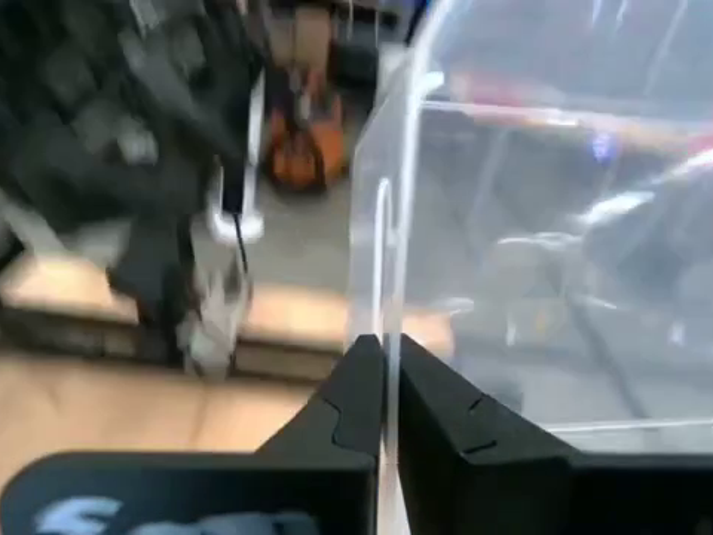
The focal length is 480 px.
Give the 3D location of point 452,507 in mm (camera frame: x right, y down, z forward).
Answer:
(12, 31, 62)

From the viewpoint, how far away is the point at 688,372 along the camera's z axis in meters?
0.200

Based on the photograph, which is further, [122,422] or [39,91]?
[122,422]

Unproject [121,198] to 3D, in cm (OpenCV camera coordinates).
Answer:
(-11.0, -3.2, 21.7)

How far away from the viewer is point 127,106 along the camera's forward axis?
0.221 meters

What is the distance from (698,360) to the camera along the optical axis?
0.657ft

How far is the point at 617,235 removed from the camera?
0.649ft

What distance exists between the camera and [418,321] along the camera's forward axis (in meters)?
0.190

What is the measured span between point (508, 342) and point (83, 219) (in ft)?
0.642

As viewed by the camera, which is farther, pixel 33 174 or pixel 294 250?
pixel 294 250

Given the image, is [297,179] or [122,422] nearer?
[122,422]

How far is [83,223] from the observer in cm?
21.7

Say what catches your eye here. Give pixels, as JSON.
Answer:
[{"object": "clear basket", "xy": [376, 290]}]

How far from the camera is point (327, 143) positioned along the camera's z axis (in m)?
2.698

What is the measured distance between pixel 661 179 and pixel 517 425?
0.176 m

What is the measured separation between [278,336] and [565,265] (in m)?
0.507

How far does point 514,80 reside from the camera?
7.62 inches

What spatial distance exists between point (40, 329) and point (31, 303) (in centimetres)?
10.1
